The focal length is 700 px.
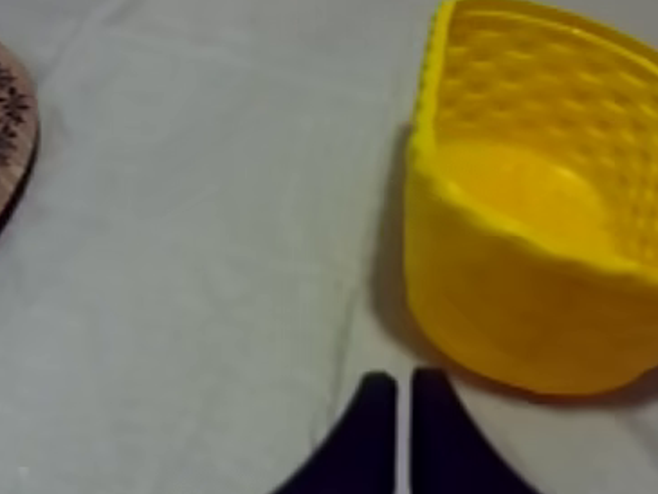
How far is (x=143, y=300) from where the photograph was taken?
1.078 ft

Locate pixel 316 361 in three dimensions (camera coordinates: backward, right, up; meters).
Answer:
(-0.323, -0.006, -0.053)

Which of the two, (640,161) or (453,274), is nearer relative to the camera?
(453,274)

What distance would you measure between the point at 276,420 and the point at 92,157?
0.193m

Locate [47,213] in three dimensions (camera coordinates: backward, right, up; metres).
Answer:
(-0.355, -0.152, 0.017)

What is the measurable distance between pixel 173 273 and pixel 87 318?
0.165ft

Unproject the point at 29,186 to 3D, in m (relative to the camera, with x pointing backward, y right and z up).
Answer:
(-0.365, -0.168, 0.032)

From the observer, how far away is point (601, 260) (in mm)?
246

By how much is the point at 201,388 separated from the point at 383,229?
0.143 meters

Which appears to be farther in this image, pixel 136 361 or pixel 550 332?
pixel 136 361

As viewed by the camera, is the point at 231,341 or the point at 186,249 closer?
the point at 231,341

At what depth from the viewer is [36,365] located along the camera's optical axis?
29.4 cm

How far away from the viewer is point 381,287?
0.360m

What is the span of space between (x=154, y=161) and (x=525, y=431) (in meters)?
0.250

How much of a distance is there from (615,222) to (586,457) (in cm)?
17.6

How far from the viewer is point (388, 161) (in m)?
0.432

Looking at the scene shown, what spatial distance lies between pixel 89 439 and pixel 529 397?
20.5 centimetres

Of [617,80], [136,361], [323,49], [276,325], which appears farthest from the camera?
[323,49]

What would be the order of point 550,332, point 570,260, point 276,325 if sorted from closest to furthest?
1. point 570,260
2. point 550,332
3. point 276,325

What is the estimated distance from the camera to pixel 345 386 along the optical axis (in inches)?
12.41

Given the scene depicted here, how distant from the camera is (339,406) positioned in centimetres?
30.6

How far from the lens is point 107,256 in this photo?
34.3 centimetres

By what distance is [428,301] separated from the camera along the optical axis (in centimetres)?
31.6
